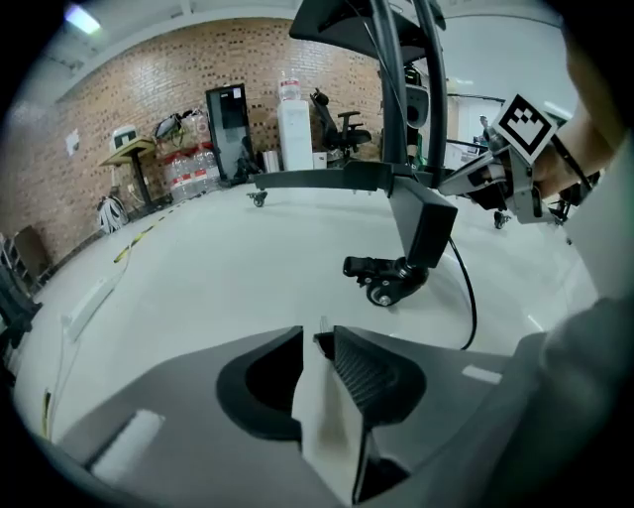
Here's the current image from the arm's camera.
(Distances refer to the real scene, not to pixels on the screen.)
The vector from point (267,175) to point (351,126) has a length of 2.023 metres.
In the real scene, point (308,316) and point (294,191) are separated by 0.660 metres, point to point.
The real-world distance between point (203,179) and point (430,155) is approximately 1.711 metres.
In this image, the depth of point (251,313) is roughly 0.163 metres.
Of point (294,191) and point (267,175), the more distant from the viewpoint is point (294,191).
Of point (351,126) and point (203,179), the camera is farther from point (351,126).
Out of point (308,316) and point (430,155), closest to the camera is point (308,316).
